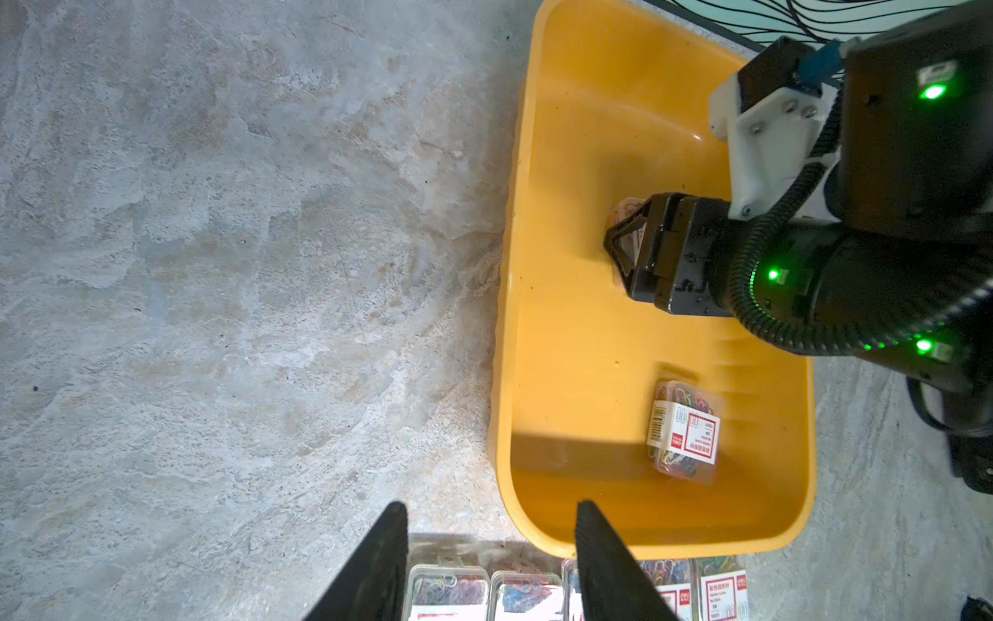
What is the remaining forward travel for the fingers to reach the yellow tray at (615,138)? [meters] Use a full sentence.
In the gripper's forward direction, the gap from the tips to the yellow tray measures 0.296 metres.
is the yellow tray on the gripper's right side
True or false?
true
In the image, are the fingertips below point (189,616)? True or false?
False.
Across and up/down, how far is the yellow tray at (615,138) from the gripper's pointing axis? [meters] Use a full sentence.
The gripper should go 0.117 metres to the right and 0.081 metres up.
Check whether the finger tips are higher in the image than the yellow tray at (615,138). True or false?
False.
